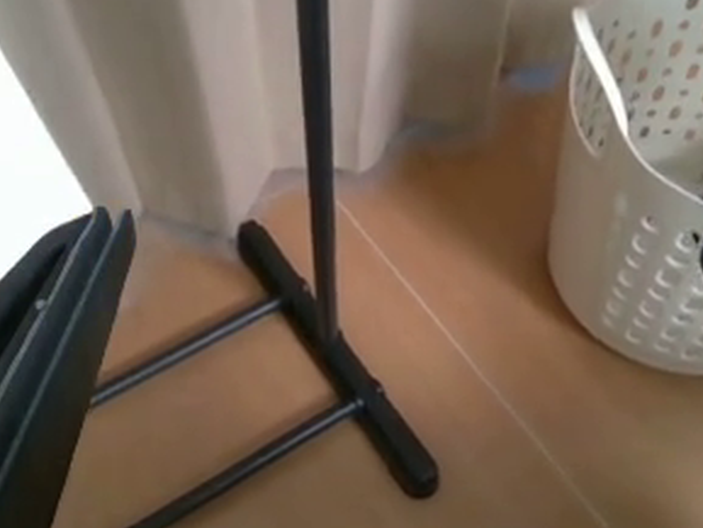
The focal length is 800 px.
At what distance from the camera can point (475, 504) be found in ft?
2.817

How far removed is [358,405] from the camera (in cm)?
89.6

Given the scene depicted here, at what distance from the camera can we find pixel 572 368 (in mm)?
951

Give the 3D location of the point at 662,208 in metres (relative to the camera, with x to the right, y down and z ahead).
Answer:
(0.273, -0.049, 0.692)

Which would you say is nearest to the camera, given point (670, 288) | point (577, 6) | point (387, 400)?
point (670, 288)

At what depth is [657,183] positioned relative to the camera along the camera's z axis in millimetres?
669

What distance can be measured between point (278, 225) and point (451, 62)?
0.317 meters

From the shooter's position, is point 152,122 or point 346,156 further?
point 346,156

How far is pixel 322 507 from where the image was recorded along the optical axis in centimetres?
85.9

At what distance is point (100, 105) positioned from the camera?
0.856 m

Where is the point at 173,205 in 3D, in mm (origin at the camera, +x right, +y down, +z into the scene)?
(-222, -74, 1007)

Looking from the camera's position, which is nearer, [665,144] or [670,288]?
[670,288]

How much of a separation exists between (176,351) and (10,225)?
15.16 inches

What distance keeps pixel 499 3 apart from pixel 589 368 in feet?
1.511

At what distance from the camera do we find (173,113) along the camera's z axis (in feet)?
2.797

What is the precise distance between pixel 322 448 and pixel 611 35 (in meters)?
0.565

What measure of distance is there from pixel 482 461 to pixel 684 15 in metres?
0.562

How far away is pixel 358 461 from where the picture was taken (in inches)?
34.96

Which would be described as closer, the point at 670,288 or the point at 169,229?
the point at 670,288

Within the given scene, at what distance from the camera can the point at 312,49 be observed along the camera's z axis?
0.567m

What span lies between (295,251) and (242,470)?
0.307 m

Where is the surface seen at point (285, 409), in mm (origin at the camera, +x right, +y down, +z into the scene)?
(-74, 168, 923)

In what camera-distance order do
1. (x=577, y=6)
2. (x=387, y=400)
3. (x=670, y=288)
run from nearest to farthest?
(x=670, y=288), (x=387, y=400), (x=577, y=6)
